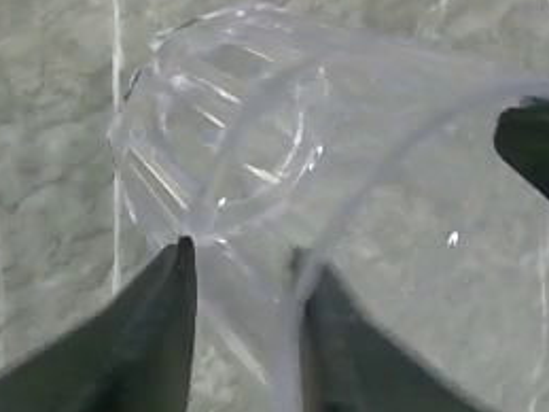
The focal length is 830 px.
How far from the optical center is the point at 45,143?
286mm

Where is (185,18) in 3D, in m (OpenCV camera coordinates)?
(-0.034, -0.071, 0.313)

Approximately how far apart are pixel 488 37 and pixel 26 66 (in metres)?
0.224

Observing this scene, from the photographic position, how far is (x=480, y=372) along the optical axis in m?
0.396

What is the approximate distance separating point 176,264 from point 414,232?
251 mm

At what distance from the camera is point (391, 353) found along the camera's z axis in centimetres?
9.6

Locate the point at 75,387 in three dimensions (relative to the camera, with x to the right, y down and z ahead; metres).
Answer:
(-0.020, 0.018, 0.085)

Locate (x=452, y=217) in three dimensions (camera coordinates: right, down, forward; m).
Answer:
(0.083, 0.005, 0.386)

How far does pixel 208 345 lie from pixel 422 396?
9.59 inches

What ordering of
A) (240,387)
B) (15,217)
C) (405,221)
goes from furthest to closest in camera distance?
(405,221) → (240,387) → (15,217)

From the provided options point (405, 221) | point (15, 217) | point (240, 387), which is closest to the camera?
point (15, 217)

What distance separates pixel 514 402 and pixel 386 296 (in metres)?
0.098

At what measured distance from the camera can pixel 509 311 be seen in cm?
40.7

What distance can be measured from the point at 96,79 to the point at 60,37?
1.9 centimetres

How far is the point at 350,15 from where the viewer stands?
1.162ft

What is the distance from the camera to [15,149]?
11.04 inches

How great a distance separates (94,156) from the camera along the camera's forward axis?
295 millimetres

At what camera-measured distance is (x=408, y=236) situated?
0.372 m

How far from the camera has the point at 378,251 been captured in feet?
1.192

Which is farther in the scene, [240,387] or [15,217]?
[240,387]

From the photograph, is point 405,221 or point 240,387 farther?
point 405,221

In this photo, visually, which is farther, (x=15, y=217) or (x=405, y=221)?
(x=405, y=221)

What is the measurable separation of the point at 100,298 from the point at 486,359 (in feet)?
0.644
